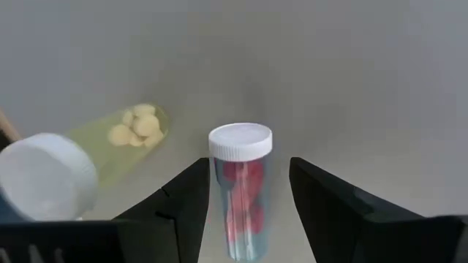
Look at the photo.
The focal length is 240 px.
Prompt: What left-right and up-down translation of the end effector aligns it with the white cap at 241,141, leaving depth alone in inches?
Response: 0.3 inches to the left / 0.7 inches up

